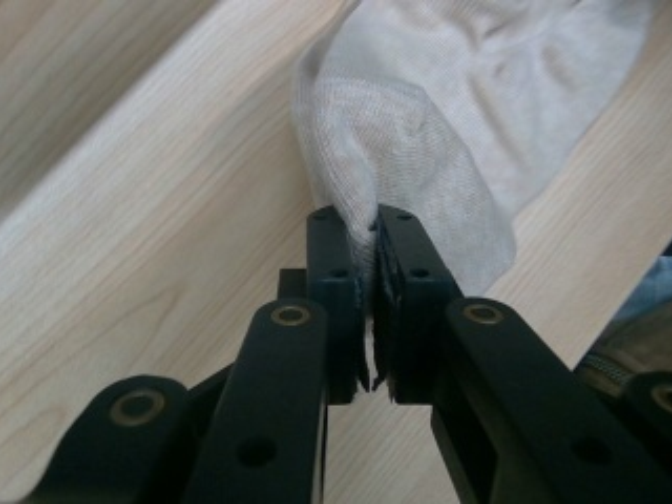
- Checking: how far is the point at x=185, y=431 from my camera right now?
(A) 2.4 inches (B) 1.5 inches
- (A)
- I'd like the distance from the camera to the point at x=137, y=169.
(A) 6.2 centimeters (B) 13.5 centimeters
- (B)
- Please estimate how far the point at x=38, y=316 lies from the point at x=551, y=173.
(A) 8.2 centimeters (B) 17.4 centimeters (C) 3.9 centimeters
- (B)
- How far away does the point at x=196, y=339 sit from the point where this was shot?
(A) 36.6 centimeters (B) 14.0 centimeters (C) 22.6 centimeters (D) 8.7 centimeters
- (B)
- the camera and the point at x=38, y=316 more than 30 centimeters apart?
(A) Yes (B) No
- (B)
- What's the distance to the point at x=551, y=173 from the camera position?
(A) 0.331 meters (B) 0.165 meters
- (B)
